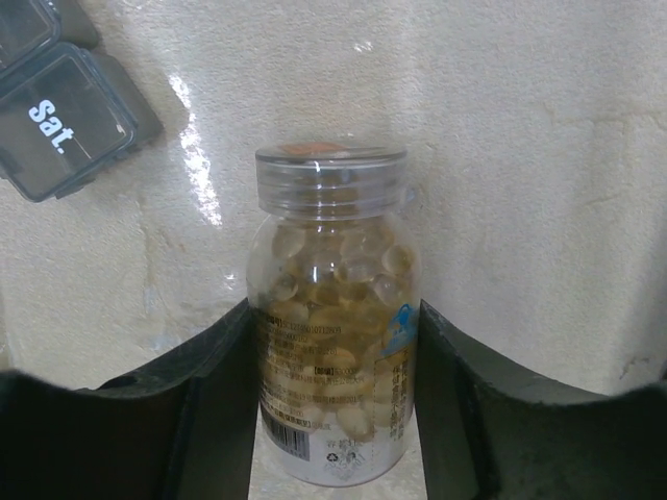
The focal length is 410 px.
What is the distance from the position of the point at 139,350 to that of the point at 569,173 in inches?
6.65

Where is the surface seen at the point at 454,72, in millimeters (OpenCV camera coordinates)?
(34, -56, 124)

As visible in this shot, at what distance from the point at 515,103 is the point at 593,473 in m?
0.112

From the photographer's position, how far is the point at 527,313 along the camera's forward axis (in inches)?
6.14

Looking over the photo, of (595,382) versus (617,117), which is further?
(595,382)

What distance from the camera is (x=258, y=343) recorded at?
0.118 meters

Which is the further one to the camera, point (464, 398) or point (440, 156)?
point (440, 156)

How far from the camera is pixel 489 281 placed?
0.150 metres

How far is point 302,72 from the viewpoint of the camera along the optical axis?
0.123m

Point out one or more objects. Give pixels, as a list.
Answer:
- clear bottle (332, 259)

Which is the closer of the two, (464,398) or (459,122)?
(464,398)

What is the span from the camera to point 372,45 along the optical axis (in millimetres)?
121

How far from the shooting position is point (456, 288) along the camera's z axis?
15.1cm

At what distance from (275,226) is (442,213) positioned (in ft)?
0.206

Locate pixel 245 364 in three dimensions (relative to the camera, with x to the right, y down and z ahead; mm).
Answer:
(-25, 28, 108)

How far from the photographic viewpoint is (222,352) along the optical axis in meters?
0.092

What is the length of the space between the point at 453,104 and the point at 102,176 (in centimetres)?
11.5

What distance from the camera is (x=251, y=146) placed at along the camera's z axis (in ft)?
0.428
